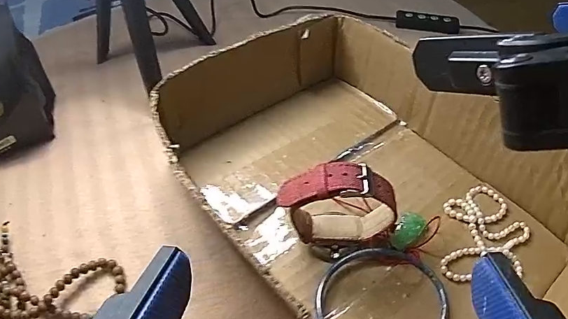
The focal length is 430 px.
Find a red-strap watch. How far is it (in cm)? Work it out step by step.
Position in the image: (334, 178)
Edge pixels: (278, 203), (395, 201)
Size in the image = sqrt((395 - 278)^2 + (203 - 201)^2) = 117 px
True size ≈ 6.2 cm
Distance = focal length * true size / size in the image = 430 * 6.2 / 117 = 22.8 cm
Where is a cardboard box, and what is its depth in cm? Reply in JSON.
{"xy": [299, 96], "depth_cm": 35.0}
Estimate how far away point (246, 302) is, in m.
0.228
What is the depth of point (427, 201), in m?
0.278
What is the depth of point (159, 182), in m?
0.289
